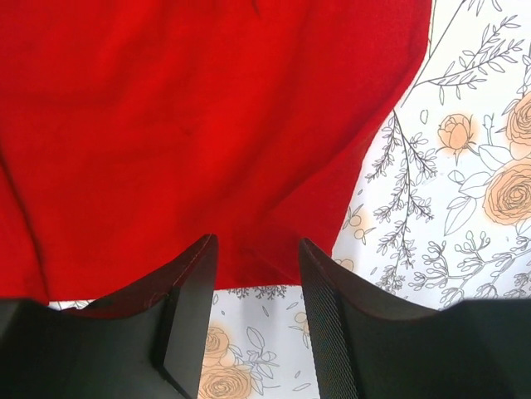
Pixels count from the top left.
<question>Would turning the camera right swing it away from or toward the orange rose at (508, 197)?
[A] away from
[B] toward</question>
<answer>B</answer>
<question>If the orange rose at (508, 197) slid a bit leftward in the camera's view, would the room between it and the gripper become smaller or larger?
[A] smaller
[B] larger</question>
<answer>A</answer>
